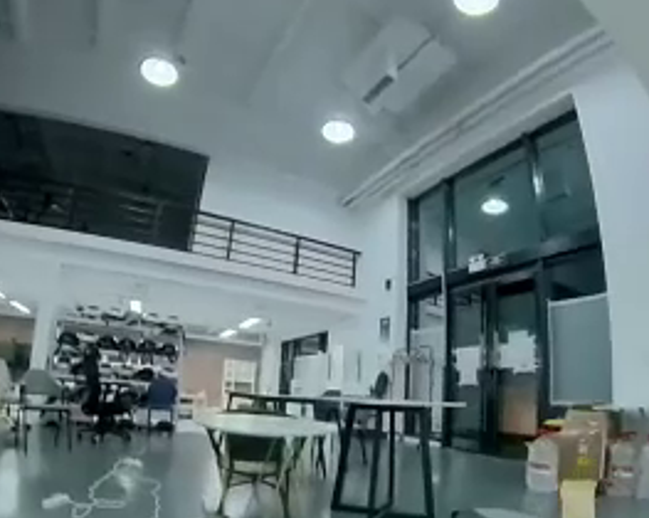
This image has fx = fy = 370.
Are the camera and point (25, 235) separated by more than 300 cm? Yep
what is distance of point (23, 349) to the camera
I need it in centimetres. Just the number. 645.9
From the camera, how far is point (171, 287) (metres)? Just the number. 5.962
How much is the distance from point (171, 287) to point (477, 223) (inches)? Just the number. 197.8
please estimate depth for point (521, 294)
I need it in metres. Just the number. 4.660
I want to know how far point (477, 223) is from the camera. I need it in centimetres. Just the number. 567.1
